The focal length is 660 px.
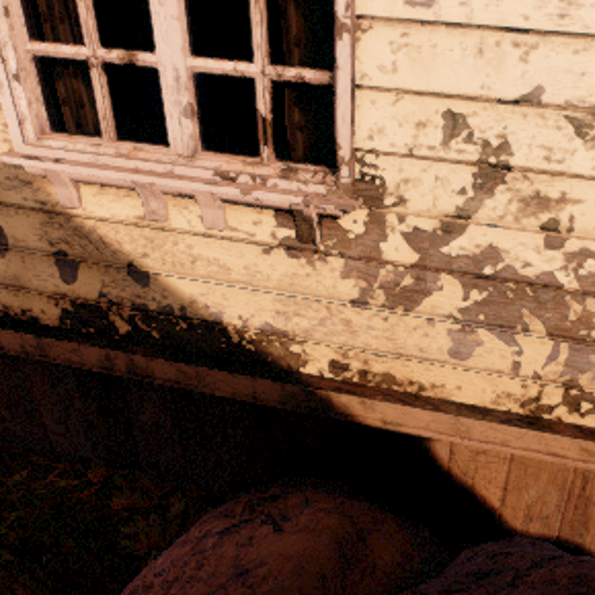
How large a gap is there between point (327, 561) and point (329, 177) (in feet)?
4.48

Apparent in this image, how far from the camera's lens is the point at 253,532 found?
2486 mm

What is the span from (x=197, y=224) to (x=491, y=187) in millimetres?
1193

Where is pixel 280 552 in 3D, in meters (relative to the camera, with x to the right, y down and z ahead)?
(-0.05, 0.89, 2.28)

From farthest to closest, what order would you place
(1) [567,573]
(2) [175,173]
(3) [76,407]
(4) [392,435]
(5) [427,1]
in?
(3) [76,407] → (4) [392,435] → (2) [175,173] → (5) [427,1] → (1) [567,573]

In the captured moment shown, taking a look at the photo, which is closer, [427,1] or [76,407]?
[427,1]

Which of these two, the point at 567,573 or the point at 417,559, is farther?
the point at 417,559

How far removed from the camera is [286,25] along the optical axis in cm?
241

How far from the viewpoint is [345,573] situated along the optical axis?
2206 millimetres

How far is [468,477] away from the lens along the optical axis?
3.01 m

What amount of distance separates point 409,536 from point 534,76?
1624 millimetres

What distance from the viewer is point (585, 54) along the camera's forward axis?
6.34 feet

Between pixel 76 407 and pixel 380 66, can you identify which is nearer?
pixel 380 66

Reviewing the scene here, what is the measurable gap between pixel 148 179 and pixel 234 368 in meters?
0.88

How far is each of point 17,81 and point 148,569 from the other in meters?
1.93

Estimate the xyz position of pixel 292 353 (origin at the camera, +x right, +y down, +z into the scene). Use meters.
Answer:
(0.00, 0.25, 2.92)

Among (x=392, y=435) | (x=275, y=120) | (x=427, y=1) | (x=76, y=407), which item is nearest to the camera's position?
(x=427, y=1)

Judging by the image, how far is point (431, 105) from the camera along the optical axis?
219cm

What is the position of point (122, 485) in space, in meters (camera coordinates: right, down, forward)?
(-0.93, 1.05, 3.77)

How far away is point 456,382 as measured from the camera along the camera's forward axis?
2659 mm

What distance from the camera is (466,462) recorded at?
2.98 meters

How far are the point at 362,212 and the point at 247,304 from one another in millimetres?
700

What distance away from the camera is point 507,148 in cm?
214
